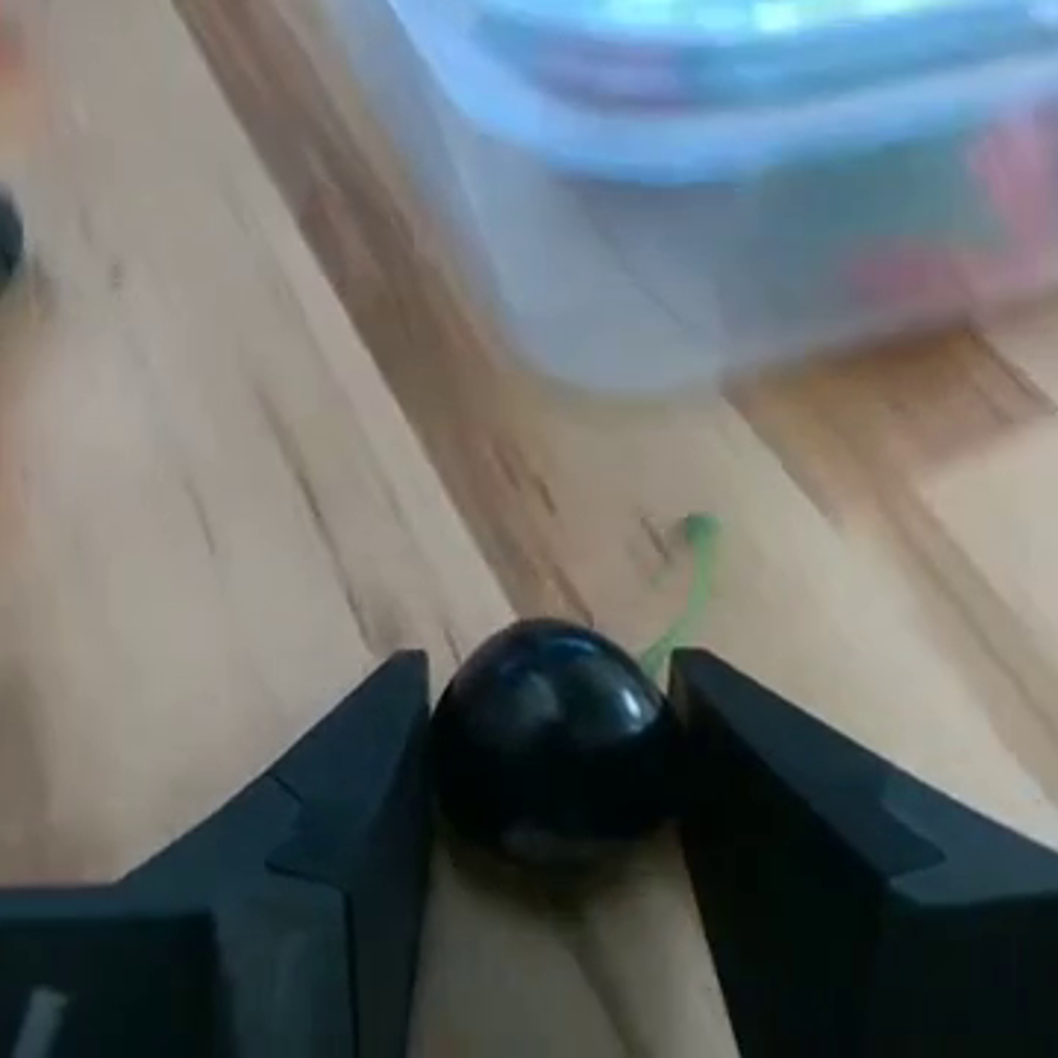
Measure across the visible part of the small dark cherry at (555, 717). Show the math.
Real size ≈ 2.4 cm
Endpoints: (555, 618), (555, 859)
Apparent size = 859 - 618 = 241 px
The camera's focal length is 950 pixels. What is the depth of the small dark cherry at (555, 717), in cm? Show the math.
Distance = focal length × real size / apparent size = 950 × 2.4 / 241 = 9.5 cm
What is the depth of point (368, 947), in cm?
6.9
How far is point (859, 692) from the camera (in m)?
0.11
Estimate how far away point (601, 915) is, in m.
0.10
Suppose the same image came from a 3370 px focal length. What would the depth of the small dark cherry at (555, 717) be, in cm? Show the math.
Distance = focal length × real size / apparent size = 3370 × 2.4 / 241 = 33.6 cm
